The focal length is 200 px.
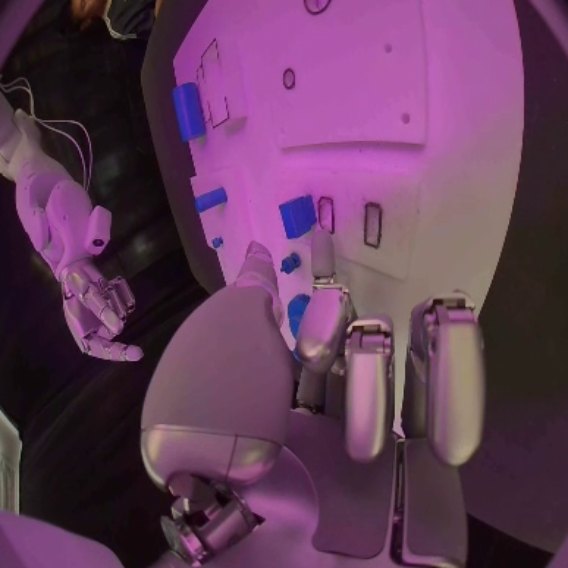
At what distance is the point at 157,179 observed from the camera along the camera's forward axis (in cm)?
97.3

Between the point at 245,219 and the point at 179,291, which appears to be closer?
the point at 245,219

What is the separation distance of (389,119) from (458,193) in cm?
4.9

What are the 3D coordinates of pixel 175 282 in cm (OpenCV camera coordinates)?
(-74.1, -1.5, 125.3)

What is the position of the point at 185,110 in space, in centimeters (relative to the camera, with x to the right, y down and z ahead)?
(-12.6, -17.8, 20.3)

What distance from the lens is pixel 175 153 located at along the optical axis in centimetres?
36.6

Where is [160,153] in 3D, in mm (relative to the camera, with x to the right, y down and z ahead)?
(-343, -293, 454)

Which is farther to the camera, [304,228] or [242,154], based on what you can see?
[242,154]

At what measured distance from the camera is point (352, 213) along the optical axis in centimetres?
13.1

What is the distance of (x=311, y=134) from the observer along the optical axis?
0.125 m

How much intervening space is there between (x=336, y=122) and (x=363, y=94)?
0.023m

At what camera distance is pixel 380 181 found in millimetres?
108

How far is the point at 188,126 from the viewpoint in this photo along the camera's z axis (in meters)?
0.212

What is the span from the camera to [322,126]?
117 mm

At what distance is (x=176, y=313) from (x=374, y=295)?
45.05 inches

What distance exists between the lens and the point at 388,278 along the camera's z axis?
0.135 m

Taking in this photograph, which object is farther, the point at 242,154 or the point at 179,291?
the point at 179,291

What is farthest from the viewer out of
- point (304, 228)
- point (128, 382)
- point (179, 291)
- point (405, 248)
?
point (179, 291)

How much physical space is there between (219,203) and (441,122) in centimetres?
23.6

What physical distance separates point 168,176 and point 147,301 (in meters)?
0.916

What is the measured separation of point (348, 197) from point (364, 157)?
2.4cm

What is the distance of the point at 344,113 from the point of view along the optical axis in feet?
0.336

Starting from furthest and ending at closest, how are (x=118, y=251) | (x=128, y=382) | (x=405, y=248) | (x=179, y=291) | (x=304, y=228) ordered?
(x=179, y=291) > (x=118, y=251) > (x=128, y=382) > (x=304, y=228) > (x=405, y=248)
